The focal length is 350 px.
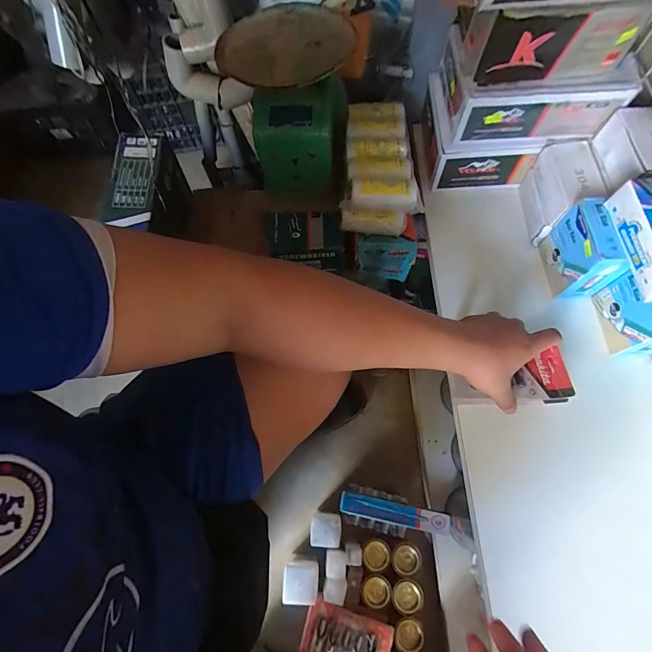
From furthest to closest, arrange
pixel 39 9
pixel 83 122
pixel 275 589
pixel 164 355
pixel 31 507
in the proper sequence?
pixel 83 122 > pixel 275 589 > pixel 39 9 > pixel 164 355 > pixel 31 507

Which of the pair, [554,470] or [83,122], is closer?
[554,470]

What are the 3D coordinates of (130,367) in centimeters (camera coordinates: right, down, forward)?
(-14.3, 3.1, 25.7)

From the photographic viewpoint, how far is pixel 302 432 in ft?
1.380

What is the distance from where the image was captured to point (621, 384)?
462 millimetres

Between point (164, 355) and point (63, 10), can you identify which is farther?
point (63, 10)

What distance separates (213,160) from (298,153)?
0.398 metres

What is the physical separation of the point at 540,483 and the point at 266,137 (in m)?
0.601

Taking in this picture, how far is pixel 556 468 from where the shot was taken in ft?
1.601

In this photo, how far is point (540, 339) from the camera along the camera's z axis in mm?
412

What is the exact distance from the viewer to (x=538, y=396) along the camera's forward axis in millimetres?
441

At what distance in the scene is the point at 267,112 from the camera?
460 millimetres

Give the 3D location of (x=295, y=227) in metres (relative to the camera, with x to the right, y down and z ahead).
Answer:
(-0.048, -0.154, 0.549)

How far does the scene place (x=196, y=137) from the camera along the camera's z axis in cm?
109.6

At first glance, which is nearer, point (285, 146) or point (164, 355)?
point (164, 355)

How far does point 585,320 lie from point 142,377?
0.590 m

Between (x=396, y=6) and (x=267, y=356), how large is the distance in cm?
58.1

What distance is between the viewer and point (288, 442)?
0.428 meters

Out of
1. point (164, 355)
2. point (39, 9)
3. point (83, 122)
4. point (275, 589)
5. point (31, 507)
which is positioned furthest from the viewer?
point (83, 122)

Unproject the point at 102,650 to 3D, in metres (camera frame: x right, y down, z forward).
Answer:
(-0.133, 0.194, 0.210)

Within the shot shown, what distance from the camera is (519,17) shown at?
1.303ft

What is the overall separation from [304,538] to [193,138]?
115.2 cm

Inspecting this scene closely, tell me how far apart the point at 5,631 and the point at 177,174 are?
71.7 centimetres
